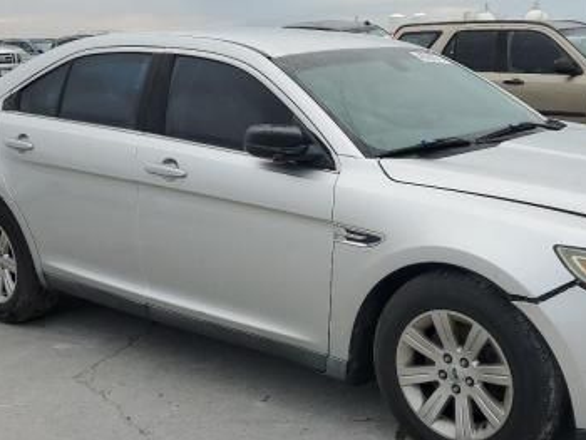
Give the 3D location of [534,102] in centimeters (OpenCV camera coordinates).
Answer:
(267, -130, 1001)

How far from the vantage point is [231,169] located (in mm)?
3941

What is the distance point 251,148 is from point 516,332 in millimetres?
1294

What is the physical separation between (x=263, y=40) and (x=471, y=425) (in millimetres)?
2064

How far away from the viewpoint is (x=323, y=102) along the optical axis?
388 centimetres

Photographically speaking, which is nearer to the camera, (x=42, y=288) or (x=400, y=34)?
(x=42, y=288)

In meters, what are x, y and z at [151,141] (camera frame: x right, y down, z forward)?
(-0.65, -0.36, 4.32)

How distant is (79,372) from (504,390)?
7.36ft

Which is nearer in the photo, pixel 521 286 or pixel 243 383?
pixel 521 286

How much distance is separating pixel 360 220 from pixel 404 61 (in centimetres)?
140

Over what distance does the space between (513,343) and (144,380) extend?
6.61 feet

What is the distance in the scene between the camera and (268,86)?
13.0ft

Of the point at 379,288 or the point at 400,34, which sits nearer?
the point at 379,288

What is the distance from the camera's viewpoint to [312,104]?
3.84 m

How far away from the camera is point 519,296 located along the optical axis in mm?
3081

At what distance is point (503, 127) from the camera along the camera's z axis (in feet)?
13.9

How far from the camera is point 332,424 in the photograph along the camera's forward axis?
3895 millimetres

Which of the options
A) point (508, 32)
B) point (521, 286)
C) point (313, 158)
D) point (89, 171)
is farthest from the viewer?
point (508, 32)

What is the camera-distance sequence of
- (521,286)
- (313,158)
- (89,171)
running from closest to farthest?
(521,286) < (313,158) < (89,171)

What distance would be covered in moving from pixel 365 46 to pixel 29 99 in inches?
73.0

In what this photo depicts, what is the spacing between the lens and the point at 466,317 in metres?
3.23

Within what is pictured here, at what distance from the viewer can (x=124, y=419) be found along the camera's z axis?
4.04 meters

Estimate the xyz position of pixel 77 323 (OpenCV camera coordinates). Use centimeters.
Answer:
(-121, 59, 531)
